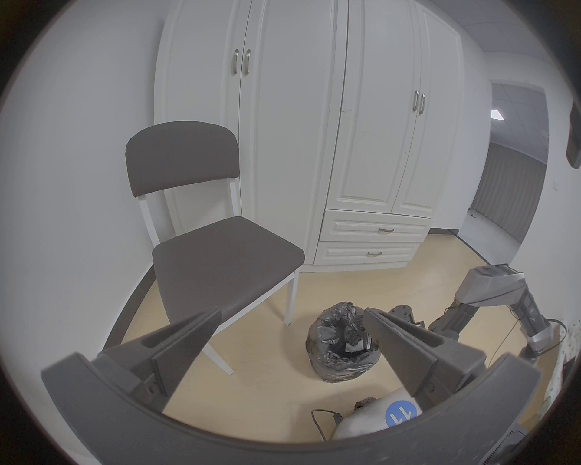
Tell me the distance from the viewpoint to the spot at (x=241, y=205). about 71 centimetres
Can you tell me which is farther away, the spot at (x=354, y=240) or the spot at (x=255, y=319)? the spot at (x=354, y=240)
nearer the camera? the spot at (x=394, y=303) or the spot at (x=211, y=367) the spot at (x=211, y=367)
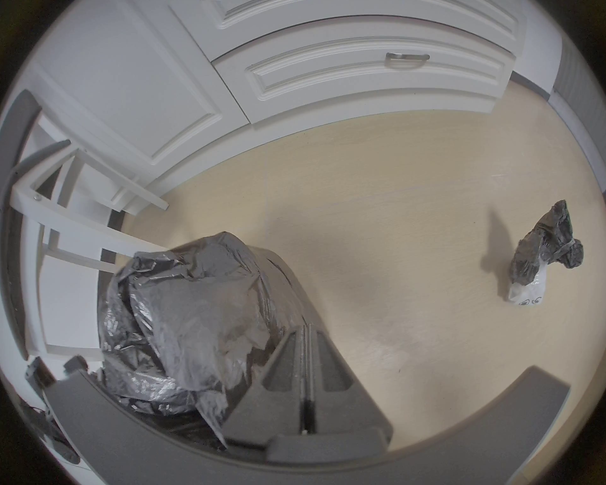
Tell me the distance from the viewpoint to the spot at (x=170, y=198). about 51 centimetres
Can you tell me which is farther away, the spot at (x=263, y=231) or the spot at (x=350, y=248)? the spot at (x=263, y=231)
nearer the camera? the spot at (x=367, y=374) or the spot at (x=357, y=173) the spot at (x=367, y=374)
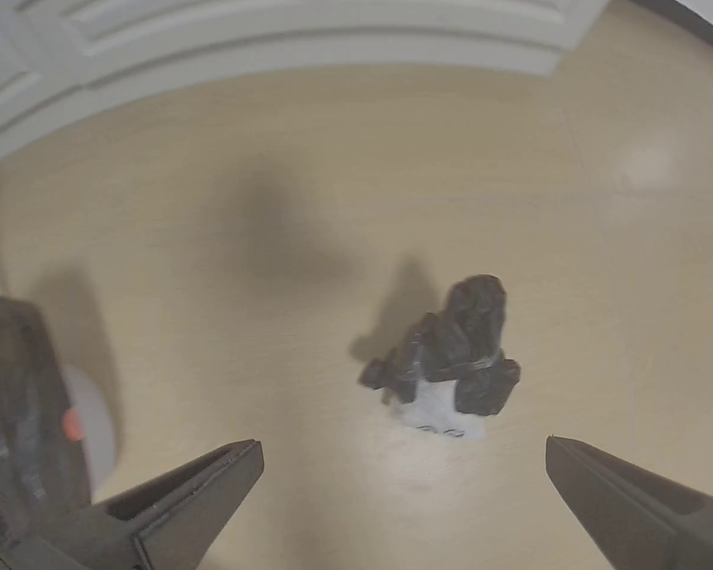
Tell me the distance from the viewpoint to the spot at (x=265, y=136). about 42 centimetres
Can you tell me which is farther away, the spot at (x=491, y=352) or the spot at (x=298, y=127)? the spot at (x=298, y=127)
